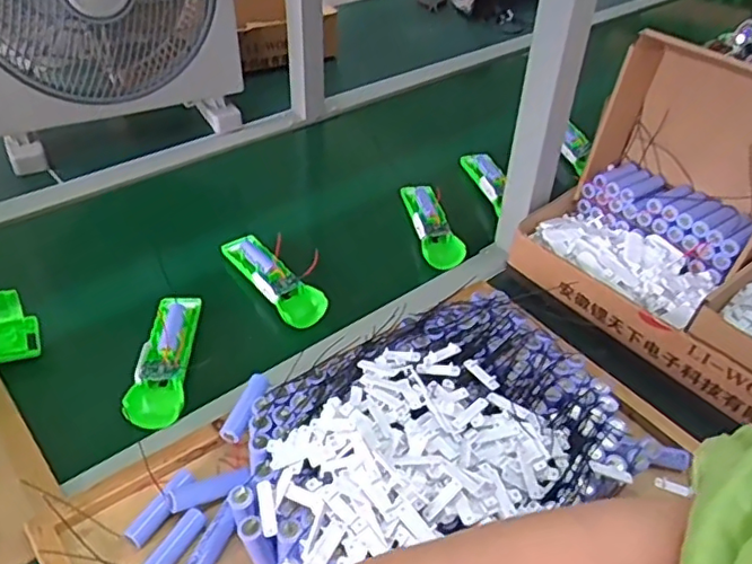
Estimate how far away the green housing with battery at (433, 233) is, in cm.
84.0
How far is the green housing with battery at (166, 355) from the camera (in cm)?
65.2
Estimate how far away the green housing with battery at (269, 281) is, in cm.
74.0
